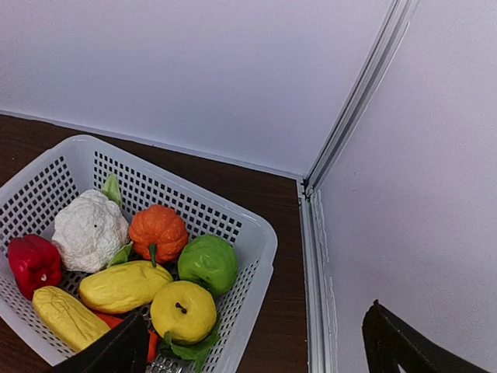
Input: Poking the cauliflower so it moves away from the image's vertical centre line: left or right side?
(A) left (B) right
Output: B
Input: If the cauliflower switched sides relative to the gripper, would it end up on the camera's left?
(A) no (B) yes
Output: A
Input: If this photo were flipped vertically, which side would the white basket at (78, 166) be on, left or right?
(A) left (B) right
Output: A
